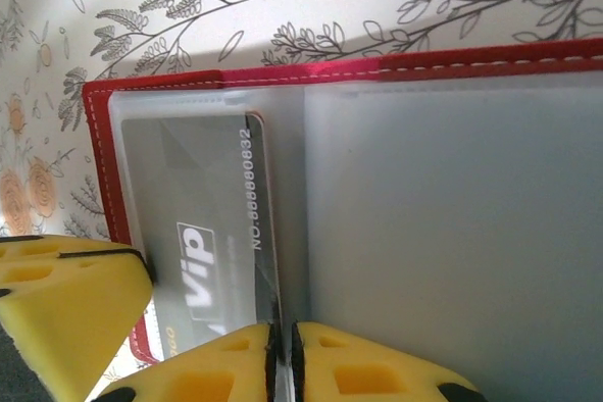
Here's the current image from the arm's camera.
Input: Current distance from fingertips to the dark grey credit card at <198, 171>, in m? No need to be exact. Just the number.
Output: 0.05
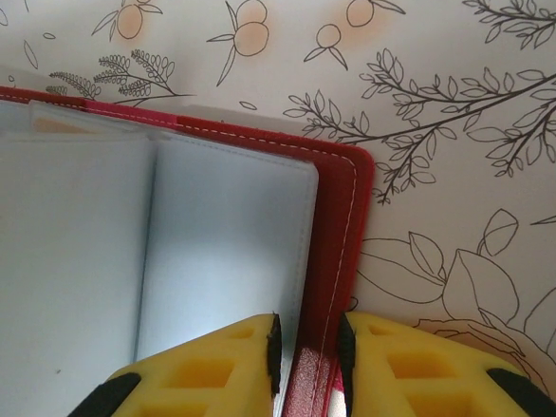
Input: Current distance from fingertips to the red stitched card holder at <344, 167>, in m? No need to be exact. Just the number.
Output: 0.04
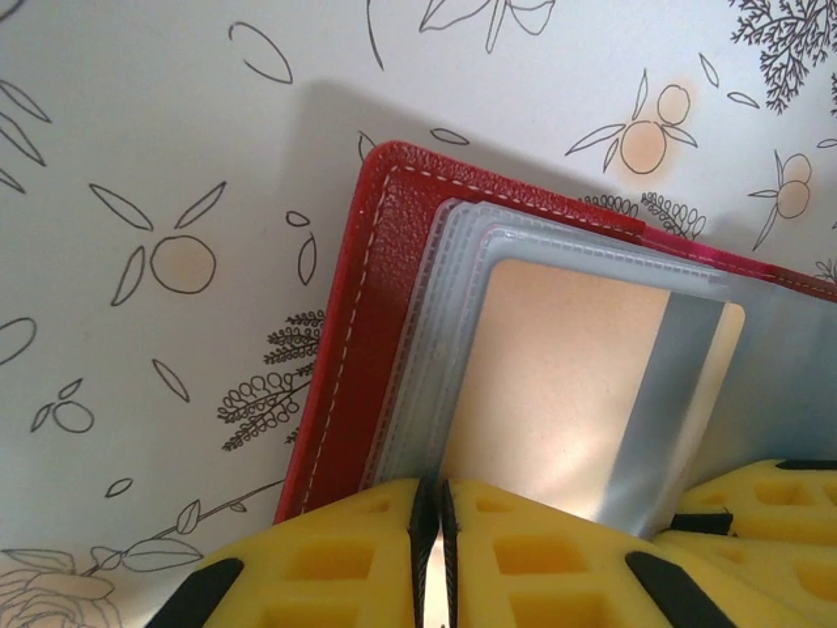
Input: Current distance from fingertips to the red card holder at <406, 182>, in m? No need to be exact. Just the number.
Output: 0.06
